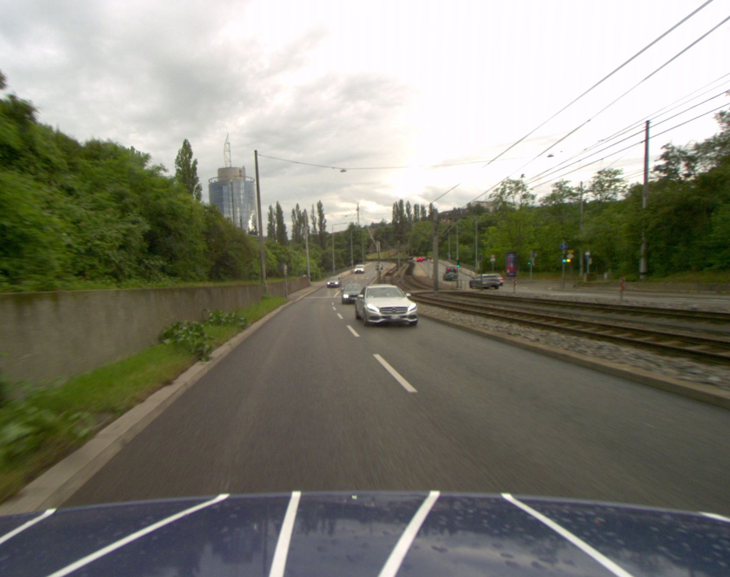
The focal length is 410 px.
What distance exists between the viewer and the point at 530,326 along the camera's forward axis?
13.4 meters

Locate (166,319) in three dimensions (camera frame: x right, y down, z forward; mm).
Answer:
(-4868, 745, 9240)

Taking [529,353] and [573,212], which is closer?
[529,353]

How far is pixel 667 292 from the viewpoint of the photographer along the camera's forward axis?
1211 inches

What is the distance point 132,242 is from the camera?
943 centimetres

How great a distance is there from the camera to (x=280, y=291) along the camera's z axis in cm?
3878

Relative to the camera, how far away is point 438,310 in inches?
877

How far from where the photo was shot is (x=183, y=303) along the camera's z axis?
10621mm

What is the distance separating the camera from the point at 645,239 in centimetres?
3391

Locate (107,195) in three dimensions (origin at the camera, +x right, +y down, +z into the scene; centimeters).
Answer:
(-658, -238, 944)

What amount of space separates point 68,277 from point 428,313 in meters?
14.9

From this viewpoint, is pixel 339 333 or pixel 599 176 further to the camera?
pixel 599 176

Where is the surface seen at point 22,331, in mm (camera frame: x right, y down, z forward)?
(-4125, 515, 4284)

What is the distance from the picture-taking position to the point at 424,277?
72.3m

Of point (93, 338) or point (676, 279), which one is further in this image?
point (676, 279)

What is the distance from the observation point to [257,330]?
46.0 feet

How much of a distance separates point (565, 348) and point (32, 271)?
34.8 feet

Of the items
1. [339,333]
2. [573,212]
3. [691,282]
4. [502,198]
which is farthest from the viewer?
[502,198]

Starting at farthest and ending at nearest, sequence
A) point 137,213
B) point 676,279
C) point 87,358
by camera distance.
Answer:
1. point 676,279
2. point 137,213
3. point 87,358

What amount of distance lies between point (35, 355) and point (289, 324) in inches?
476

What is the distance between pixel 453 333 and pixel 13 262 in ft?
37.5

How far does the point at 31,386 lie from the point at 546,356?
886 centimetres

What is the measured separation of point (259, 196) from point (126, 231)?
23714mm
